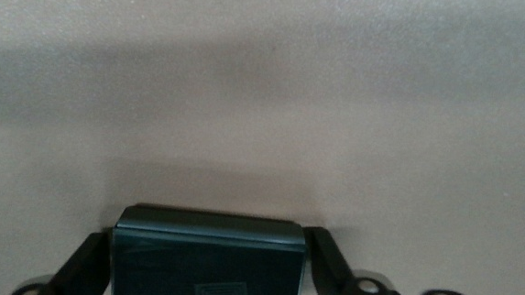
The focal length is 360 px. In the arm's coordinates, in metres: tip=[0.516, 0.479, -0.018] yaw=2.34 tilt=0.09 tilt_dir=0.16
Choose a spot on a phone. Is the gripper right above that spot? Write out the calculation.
Phone: pixel (208, 277)
Spot straight below the gripper: (210, 238)
Gap right in the image: about 0.003 m
Gap up in the image: about 0.006 m, after correcting for the viewing angle (in raw pixels, the point is below the landing spot)
Image right, in the arm's axes = (cos(yaw), sin(yaw)) = (cos(2.34), sin(2.34)) = (-0.696, 0.718)
Image up, in the arm's axes = (-sin(yaw), cos(yaw)) = (-0.718, -0.696)
Move = gap right * image right + gap up * image up = 0.003 * (-0.696, 0.718) + 0.006 * (-0.718, -0.696) = (-0.006, -0.002) m
Goal = tip + move = (0.516, 0.479) + (-0.006, -0.002) = (0.510, 0.477) m
Length of the move = sqrt((-0.006)^2 + (-0.002)^2) = 0.006 m
Lined up (within 0.02 m)? 0.006 < 0.02, so yes
